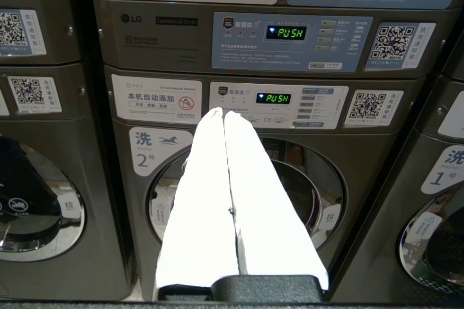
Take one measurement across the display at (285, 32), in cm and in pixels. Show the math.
Physical span ~ 7.1 cm
Opposite edges: (266, 32), (305, 33)
Apparent span = sqrt((305 - 266)**2 + (33 - 32)**2) = 39 px
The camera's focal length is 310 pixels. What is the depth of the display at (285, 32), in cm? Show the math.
Depth = focal length * physical span / apparent span = 310 * 7.1 / 39 = 56.4 cm
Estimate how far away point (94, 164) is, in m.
0.821
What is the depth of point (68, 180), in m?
0.834
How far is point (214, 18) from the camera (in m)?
0.551
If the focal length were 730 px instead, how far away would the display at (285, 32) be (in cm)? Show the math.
Depth = focal length * physical span / apparent span = 730 * 7.1 / 39 = 132.9 cm
